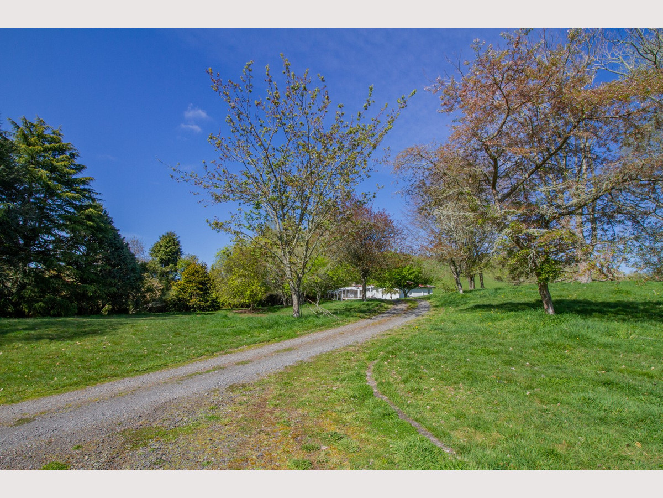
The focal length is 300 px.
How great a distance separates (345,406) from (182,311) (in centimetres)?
3376

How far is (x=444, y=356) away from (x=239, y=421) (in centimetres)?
490

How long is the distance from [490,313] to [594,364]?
5.46 metres

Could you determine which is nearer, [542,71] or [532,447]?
[532,447]

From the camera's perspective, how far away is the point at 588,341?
7.45m

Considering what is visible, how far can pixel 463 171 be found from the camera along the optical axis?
12.8 m

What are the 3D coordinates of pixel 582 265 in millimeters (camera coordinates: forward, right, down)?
(10812, 9154, 614)

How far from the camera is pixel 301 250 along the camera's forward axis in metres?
17.4

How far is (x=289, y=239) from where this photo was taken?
14906 millimetres

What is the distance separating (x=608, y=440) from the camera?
3590mm

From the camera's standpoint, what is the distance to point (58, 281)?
76.2 ft

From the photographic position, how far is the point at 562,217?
35.1 ft

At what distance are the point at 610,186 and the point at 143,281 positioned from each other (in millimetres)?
36937

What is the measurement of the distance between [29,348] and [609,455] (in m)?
13.5

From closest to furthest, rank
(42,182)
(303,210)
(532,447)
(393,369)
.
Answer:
(532,447), (393,369), (303,210), (42,182)

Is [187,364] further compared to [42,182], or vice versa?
[42,182]

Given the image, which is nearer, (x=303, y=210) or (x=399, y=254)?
(x=303, y=210)

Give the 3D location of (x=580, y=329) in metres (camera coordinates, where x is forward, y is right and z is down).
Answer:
(8.21, 6.89, 2.23)

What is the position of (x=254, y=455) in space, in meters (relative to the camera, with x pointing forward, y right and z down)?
(3.48, -0.90, 2.42)

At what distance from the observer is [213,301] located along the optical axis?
34.6 m

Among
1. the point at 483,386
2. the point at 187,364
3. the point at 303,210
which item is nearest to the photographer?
the point at 483,386

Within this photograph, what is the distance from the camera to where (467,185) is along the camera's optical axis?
515 inches

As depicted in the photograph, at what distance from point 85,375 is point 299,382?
5293 mm
